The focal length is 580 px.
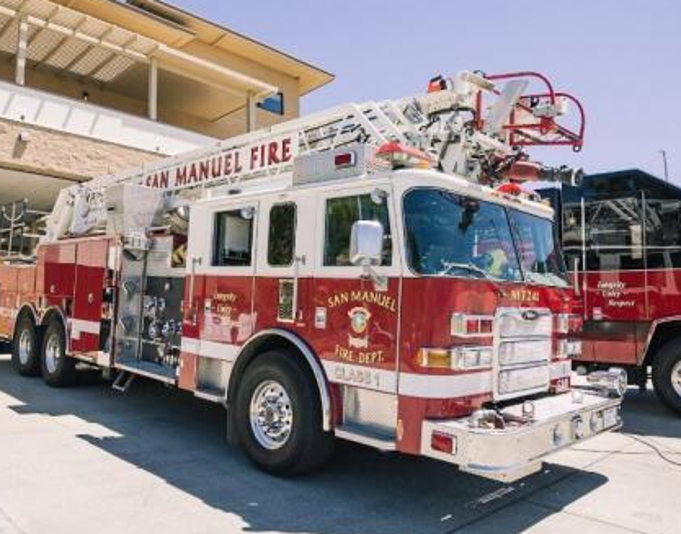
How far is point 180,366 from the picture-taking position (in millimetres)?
6395

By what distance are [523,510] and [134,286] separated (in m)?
5.55

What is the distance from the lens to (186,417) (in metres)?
7.49

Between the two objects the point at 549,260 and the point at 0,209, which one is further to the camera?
the point at 0,209

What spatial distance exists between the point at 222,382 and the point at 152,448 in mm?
974

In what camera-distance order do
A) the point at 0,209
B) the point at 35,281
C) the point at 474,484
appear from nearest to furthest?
the point at 474,484, the point at 35,281, the point at 0,209

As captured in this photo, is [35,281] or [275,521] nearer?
[275,521]

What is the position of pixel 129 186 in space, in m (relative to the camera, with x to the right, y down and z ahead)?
(-2.65, -1.03, 7.71)

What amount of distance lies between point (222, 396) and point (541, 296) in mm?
3166

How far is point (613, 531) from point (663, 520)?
522 mm

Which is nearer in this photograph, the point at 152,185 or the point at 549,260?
the point at 549,260

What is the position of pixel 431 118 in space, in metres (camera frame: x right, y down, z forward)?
(0.89, -1.44, 5.48)

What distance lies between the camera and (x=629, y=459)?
18.3 feet

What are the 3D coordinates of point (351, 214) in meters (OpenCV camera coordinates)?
(0.10, -0.42, 4.66)

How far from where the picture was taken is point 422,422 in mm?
3926

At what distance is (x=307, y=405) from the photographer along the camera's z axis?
4.75 m

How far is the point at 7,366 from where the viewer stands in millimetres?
11885

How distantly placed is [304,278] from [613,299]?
5.15 m

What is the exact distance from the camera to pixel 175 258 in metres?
7.31

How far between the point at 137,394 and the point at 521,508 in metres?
6.33

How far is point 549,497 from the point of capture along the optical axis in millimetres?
4544

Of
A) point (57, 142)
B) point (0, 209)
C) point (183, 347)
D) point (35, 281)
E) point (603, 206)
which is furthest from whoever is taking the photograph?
point (0, 209)

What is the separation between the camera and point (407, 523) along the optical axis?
13.4ft
